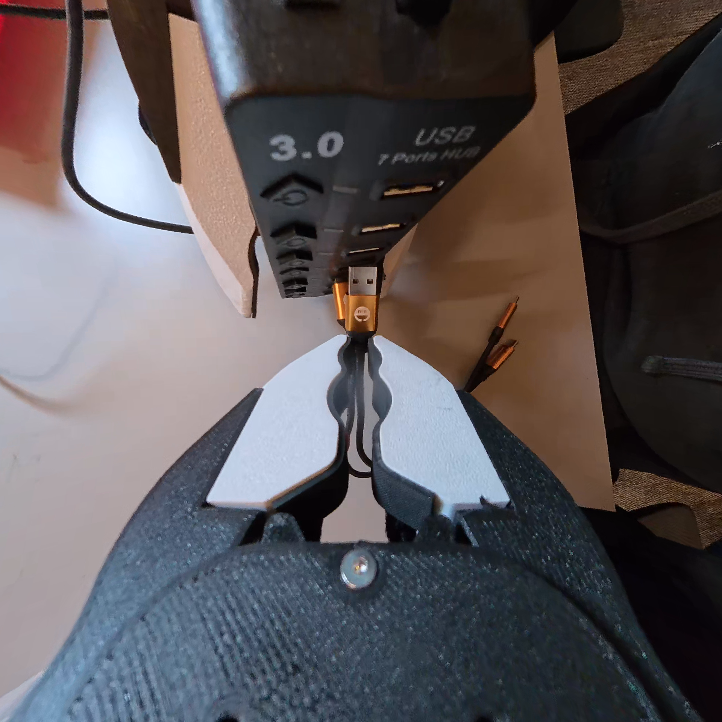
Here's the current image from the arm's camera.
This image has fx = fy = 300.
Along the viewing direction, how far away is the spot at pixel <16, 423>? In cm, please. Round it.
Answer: 22 centimeters.
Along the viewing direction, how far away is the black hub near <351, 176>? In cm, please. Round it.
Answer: 6 centimeters.
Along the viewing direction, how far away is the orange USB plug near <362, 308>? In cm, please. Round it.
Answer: 13 centimeters.
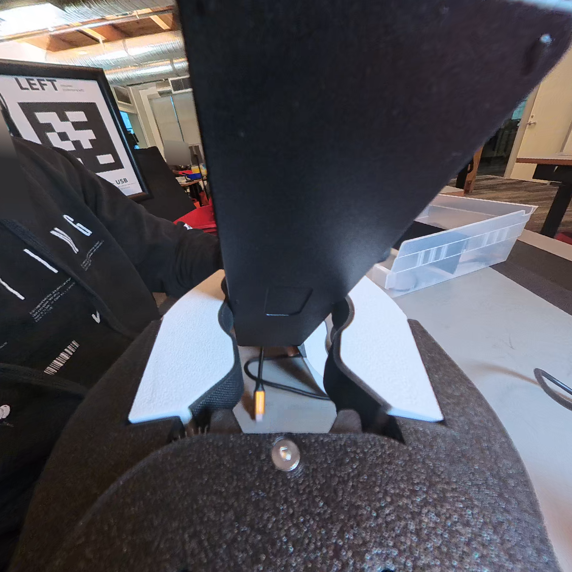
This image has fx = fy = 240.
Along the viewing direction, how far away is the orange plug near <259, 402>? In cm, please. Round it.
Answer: 24 centimeters.
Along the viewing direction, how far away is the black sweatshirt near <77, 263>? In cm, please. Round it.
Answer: 29 centimeters.
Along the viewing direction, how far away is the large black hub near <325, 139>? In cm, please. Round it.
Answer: 5 centimeters.
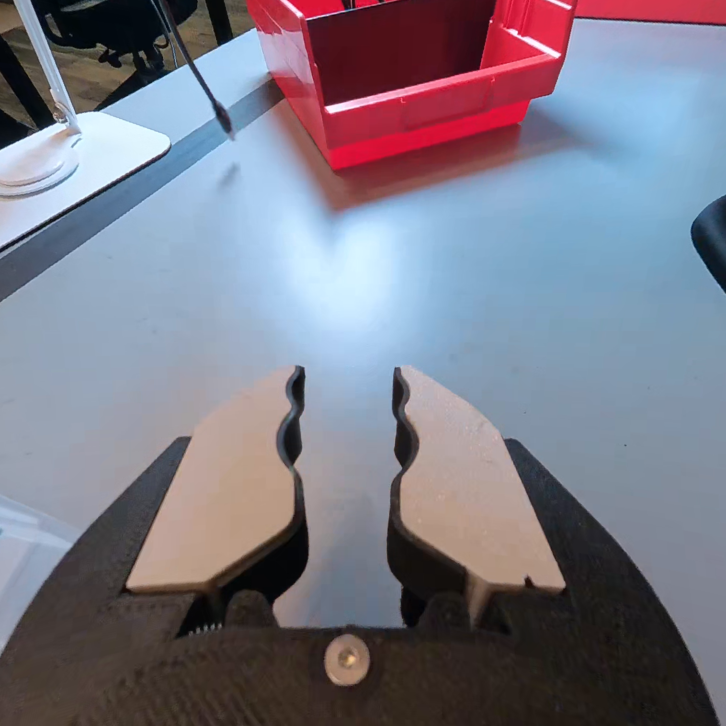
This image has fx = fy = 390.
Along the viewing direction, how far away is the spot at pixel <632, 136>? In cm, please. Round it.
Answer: 36 centimeters.
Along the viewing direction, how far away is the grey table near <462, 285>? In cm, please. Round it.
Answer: 26 centimeters.
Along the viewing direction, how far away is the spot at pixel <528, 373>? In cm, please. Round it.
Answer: 22 centimeters.
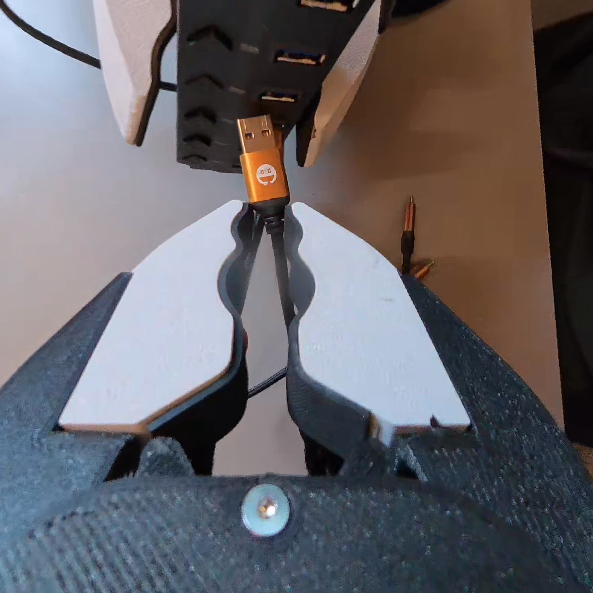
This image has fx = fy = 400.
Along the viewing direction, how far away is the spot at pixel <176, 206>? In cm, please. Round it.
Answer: 23 centimeters.
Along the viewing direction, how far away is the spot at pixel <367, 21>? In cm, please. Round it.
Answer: 13 centimeters.
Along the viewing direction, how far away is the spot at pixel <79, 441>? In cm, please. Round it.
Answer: 6 centimeters.
